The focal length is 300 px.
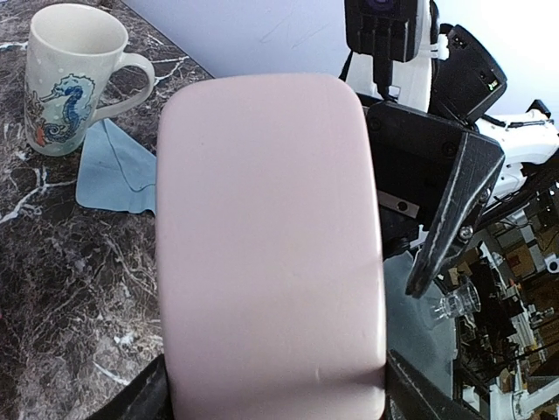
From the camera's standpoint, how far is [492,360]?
260.3 centimetres

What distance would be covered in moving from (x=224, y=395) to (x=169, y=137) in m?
0.08

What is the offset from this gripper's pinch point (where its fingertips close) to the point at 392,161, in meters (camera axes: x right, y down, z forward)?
(0.063, -0.081, 0.061)

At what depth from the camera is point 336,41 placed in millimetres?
500

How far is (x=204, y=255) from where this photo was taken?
0.08m

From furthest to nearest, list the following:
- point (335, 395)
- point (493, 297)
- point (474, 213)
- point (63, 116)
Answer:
1. point (493, 297)
2. point (63, 116)
3. point (474, 213)
4. point (335, 395)

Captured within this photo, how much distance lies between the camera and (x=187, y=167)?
0.09 meters

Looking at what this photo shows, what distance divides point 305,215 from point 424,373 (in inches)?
23.74

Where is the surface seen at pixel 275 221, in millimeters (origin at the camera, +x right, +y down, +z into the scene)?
(1, 3, 86)

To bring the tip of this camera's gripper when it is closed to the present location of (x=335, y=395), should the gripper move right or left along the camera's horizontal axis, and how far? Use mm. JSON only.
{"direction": "right", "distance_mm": 17}

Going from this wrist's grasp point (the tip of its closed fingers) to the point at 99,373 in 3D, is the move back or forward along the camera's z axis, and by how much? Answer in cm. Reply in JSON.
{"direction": "forward", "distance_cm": 10.6}

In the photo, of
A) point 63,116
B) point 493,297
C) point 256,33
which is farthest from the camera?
point 493,297

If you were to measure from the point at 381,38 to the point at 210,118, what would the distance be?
8.7cm

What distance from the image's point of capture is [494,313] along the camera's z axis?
266.6cm

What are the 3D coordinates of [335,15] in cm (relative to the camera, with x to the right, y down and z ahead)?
(11.9, -36.5, 47.1)

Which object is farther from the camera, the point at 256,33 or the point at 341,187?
the point at 256,33

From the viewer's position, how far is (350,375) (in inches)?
3.11

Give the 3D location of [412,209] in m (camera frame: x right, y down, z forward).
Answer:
(0.081, -0.001, 0.160)

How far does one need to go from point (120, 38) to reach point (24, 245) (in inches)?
8.14

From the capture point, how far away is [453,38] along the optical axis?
162mm

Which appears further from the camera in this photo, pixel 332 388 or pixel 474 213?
pixel 474 213

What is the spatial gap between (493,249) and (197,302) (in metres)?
4.66

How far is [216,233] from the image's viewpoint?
85mm

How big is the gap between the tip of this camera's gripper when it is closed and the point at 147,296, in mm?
215

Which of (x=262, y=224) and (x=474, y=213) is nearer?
(x=262, y=224)

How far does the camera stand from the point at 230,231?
0.280 feet

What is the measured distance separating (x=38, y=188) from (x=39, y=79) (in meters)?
0.11
